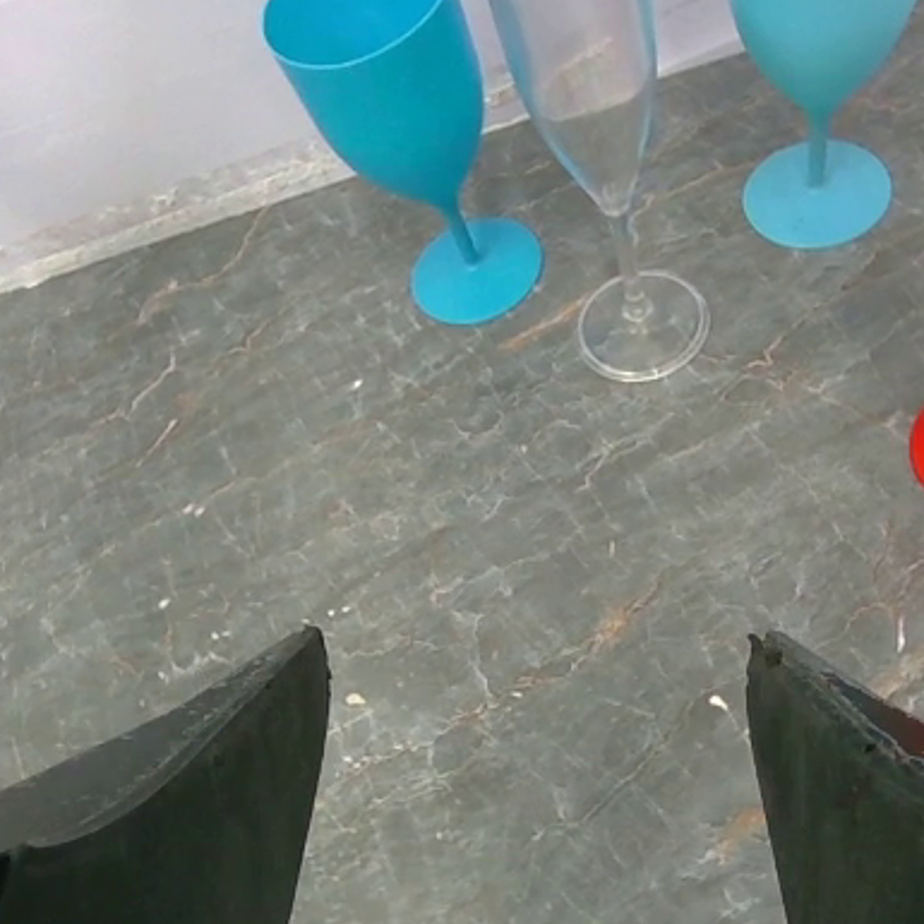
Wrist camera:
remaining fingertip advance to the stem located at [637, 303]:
0.315 m.
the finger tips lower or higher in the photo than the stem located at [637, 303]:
Lower.
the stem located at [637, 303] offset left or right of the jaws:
Right: 0.050 m.
